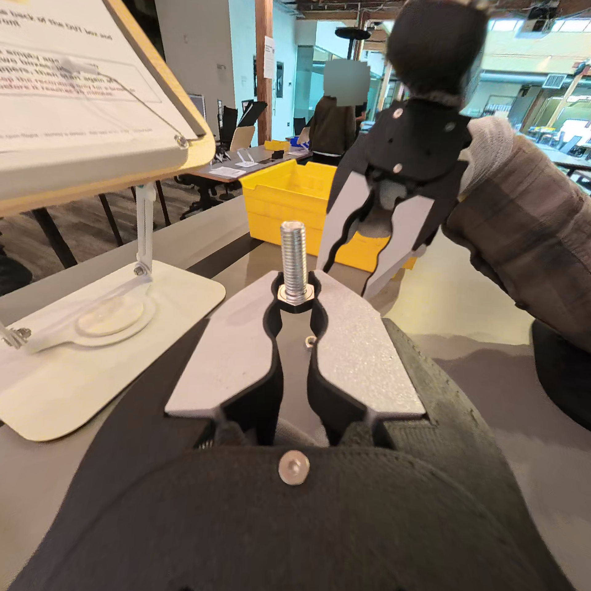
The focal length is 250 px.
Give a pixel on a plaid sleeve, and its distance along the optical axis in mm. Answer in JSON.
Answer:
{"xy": [524, 223], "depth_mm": 234}

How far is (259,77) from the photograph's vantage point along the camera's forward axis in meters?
3.724

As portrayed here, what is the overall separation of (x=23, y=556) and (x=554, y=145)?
7586mm

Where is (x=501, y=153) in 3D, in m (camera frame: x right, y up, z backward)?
(0.180, 0.124, -0.217)

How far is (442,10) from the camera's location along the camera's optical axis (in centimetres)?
11.1

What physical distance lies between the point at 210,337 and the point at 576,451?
32.1 cm

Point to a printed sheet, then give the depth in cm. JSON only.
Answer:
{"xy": [80, 96], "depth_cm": 19.5}

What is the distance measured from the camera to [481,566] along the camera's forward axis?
0.038 metres

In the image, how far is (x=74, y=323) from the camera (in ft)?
0.883

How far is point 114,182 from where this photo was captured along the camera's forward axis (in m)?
0.197

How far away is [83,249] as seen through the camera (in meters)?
2.426

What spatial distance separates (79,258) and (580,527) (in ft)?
10.218

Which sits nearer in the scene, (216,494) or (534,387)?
(216,494)

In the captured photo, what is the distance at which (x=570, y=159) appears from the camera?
3753 mm

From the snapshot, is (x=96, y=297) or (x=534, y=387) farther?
(x=96, y=297)

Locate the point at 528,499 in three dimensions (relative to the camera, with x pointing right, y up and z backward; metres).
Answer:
(0.172, -0.151, -0.183)

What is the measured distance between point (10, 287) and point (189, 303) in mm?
1380

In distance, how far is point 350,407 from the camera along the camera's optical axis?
0.064m
